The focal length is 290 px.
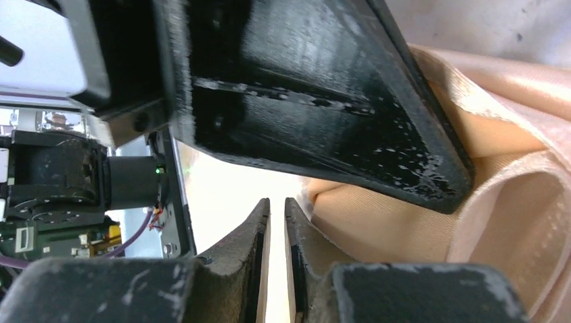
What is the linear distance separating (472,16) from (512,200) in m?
0.054

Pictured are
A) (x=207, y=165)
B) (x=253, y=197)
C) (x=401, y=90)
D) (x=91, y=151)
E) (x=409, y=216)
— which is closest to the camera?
(x=401, y=90)

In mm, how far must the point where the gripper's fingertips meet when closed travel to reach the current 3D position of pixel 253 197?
49

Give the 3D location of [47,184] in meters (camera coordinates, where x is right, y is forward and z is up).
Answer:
(-0.214, 0.258, -0.019)

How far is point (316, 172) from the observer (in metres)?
0.088

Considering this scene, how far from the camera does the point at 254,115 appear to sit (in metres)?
0.086

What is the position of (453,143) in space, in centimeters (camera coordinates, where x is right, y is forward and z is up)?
(4.4, 7.5, 0.5)

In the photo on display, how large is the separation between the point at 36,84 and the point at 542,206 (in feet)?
2.343

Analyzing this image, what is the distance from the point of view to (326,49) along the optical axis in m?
0.070

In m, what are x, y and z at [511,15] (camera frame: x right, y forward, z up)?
(0.060, 0.077, 0.039)

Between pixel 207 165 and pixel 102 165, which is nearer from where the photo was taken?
pixel 207 165

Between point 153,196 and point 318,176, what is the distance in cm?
30.3

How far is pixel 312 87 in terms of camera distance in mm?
76

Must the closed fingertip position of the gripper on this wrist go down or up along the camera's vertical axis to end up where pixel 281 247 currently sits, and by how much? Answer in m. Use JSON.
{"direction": "down", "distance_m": 0.029}

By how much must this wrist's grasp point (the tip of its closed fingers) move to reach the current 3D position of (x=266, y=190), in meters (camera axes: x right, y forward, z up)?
(-0.008, 0.032, 0.004)

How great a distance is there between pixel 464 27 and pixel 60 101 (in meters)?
0.699

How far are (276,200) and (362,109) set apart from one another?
107 millimetres

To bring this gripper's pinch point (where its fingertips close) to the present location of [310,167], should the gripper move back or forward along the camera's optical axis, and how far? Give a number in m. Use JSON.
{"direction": "back", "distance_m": 0.061}

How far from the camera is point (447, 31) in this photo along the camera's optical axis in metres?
0.090

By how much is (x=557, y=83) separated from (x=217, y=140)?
86 mm

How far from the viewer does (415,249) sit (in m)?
0.094

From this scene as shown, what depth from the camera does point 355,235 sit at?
0.110m

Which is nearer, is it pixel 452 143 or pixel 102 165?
pixel 452 143

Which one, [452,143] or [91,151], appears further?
[91,151]

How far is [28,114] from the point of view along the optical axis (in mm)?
559

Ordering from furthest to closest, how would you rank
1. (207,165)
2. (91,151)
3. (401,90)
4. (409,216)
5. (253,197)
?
(91,151) → (207,165) → (253,197) → (409,216) → (401,90)

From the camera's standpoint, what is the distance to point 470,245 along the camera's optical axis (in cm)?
8.1
